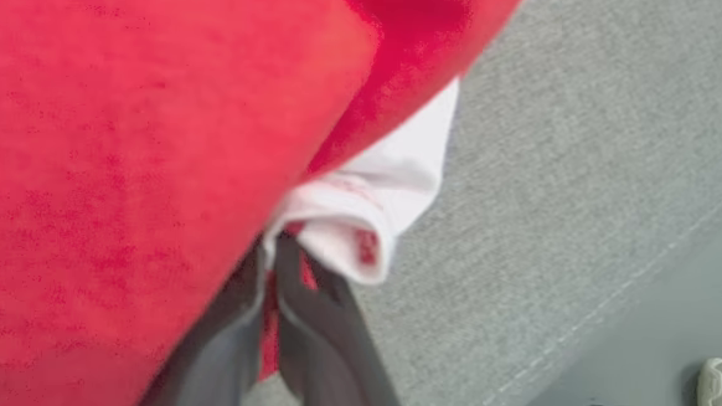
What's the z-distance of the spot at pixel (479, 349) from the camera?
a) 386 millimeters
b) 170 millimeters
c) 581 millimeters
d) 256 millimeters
b) 170 millimeters
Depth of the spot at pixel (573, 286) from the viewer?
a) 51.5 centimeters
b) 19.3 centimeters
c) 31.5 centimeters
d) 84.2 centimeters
b) 19.3 centimeters
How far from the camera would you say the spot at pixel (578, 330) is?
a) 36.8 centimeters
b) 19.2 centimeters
b) 19.2 centimeters
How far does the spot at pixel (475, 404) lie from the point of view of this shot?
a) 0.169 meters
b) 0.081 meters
a) 0.169 meters
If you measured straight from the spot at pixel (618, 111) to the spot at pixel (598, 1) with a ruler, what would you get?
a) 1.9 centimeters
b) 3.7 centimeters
b) 3.7 centimeters
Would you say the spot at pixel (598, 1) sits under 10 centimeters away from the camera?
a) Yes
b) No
b) No
